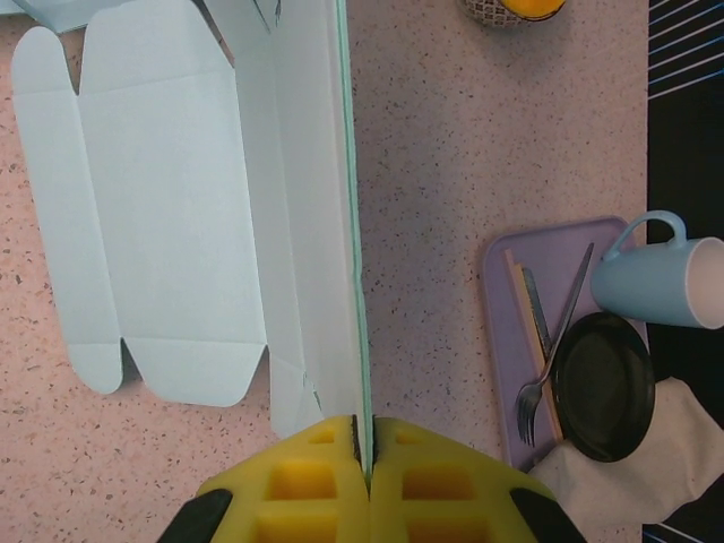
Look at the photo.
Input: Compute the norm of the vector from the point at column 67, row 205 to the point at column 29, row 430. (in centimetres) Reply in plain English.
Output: Going straight from the point at column 67, row 205 to the point at column 29, row 430 covers 13.9 cm.
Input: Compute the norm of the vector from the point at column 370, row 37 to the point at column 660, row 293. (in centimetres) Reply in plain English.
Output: Going straight from the point at column 370, row 37 to the point at column 660, row 293 covers 34.3 cm.
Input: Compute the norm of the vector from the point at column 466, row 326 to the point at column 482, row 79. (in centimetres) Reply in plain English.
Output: Going straight from the point at column 466, row 326 to the point at column 482, row 79 covers 23.6 cm.
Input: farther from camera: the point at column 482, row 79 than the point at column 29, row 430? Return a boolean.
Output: true
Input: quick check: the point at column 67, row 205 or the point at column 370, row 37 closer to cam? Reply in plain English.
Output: Between the point at column 67, row 205 and the point at column 370, row 37, the one that comes first in depth is the point at column 67, row 205.
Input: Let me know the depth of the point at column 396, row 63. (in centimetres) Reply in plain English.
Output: Looking through the camera, the point at column 396, row 63 is about 38.2 cm away.
